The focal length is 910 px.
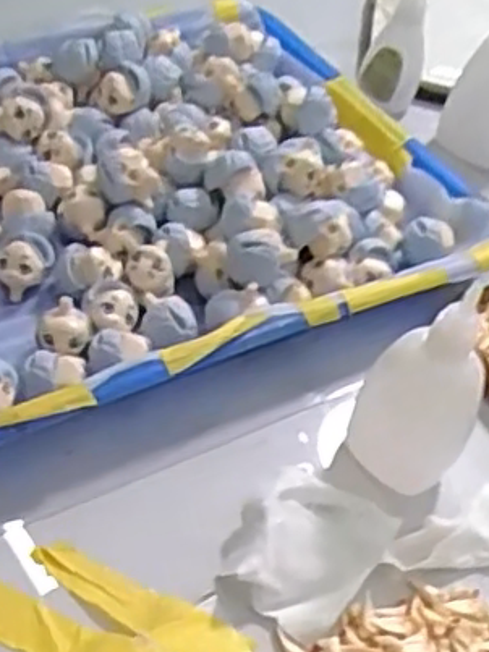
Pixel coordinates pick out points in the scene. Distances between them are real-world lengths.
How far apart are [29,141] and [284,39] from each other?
18.7cm

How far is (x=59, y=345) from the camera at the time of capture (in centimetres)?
36.1

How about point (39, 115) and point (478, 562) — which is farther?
point (39, 115)

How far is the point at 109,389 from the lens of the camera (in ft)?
1.131

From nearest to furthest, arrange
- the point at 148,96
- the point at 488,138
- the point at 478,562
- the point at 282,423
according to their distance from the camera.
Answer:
the point at 478,562 → the point at 282,423 → the point at 148,96 → the point at 488,138

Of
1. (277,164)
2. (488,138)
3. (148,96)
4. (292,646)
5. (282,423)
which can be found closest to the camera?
(292,646)

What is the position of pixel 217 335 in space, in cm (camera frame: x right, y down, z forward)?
(-1.1, 0.5, 36.7)

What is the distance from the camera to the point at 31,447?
327mm

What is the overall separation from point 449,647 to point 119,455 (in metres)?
0.142

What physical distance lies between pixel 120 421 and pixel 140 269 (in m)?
0.075

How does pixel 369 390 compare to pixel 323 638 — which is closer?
pixel 323 638

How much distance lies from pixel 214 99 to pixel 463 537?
0.872 ft

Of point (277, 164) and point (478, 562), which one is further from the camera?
point (277, 164)

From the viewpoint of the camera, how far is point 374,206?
45.7 centimetres

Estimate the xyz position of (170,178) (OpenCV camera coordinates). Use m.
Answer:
(-0.035, -0.068, 0.441)

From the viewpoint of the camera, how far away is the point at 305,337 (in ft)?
1.278

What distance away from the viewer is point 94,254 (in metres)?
0.398

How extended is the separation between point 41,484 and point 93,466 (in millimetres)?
22

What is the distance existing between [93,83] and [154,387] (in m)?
0.203

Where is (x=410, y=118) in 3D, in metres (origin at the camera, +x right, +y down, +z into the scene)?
(0.098, -0.121, 0.577)

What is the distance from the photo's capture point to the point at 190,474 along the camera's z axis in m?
0.363

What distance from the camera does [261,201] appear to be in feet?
1.382

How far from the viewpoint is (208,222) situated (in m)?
0.430
